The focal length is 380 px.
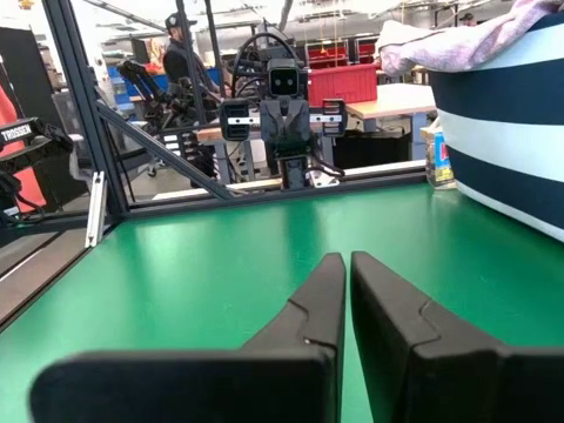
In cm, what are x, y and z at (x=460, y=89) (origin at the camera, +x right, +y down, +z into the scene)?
(23.8, -16.3, 49.4)

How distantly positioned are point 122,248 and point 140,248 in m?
0.036

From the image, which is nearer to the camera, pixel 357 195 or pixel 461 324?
pixel 461 324

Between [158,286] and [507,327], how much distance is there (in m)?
0.417

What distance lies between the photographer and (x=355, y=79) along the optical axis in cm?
260.6

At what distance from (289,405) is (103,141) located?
0.758m

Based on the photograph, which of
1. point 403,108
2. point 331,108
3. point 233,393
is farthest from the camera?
point 403,108

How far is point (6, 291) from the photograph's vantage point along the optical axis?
569 mm

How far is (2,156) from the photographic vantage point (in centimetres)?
72.6

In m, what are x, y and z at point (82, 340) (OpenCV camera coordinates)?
(-0.215, 0.140, 0.426)

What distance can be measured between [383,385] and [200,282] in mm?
457

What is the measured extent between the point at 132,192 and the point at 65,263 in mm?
221

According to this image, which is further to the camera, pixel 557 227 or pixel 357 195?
pixel 357 195

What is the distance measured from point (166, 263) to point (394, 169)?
0.515 metres

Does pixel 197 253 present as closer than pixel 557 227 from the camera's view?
No

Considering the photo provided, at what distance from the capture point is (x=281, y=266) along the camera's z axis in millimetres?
526

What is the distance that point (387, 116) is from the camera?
2128 mm

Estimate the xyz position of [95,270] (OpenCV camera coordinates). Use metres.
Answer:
(-0.282, 0.090, 0.598)

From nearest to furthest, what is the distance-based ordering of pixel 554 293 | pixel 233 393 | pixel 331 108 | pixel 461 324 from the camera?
pixel 233 393 < pixel 461 324 < pixel 554 293 < pixel 331 108

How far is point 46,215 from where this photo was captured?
0.815 meters

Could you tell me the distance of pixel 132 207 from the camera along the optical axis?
82.5 cm

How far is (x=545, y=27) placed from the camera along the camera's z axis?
0.336 meters

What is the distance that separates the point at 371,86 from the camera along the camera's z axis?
260.6 cm
